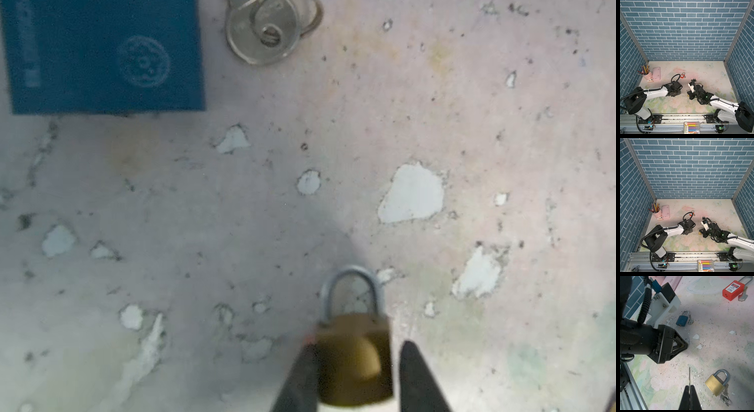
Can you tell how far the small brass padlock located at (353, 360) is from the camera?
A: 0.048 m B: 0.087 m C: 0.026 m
B
